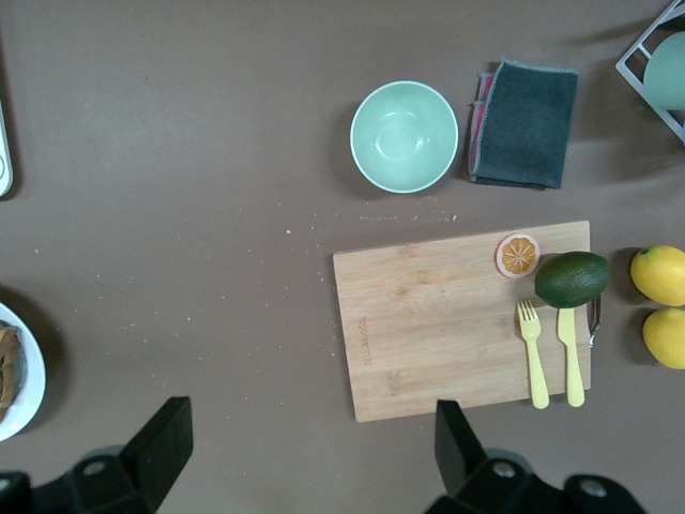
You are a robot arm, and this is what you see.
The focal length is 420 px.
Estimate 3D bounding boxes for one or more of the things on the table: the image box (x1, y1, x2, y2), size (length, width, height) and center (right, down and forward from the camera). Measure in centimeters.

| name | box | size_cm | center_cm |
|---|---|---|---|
| dark teal cloth | [472, 59, 578, 188] | [14.0, 10.9, 2.1] | [21.7, -15.7, 49.6] |
| mint green bowl | [350, 81, 458, 194] | [11.8, 11.6, 4.7] | [6.9, -13.7, 48.4] |

